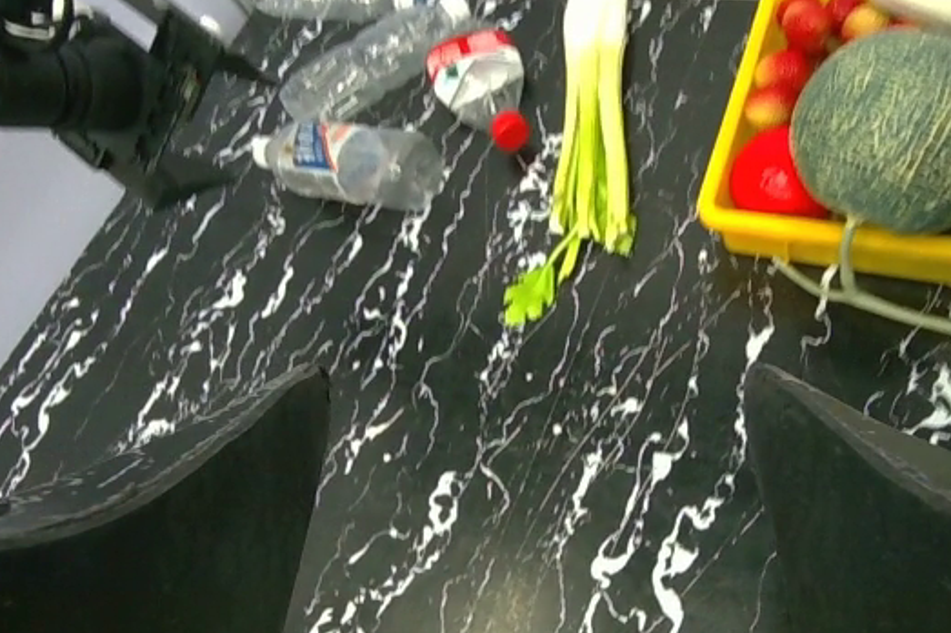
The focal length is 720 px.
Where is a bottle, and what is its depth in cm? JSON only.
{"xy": [364, 166], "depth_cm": 62.3}
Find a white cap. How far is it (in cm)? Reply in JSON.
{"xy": [453, 2], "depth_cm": 72.3}
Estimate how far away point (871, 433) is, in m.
0.103
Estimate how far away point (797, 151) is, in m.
0.428
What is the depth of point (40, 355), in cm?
71.6
